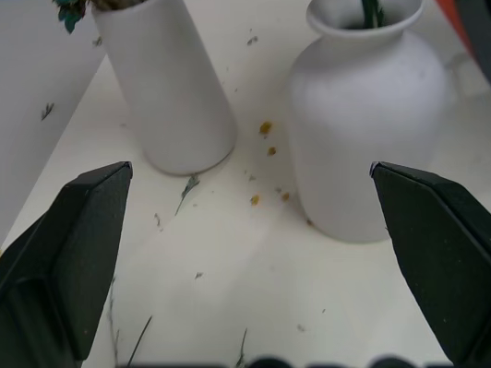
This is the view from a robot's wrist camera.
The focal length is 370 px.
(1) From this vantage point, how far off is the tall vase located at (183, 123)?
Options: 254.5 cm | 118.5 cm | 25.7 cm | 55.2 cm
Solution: 25.7 cm
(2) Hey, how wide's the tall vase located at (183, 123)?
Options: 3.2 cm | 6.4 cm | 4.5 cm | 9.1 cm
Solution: 6.4 cm
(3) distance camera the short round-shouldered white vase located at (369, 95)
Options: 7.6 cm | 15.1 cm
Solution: 15.1 cm
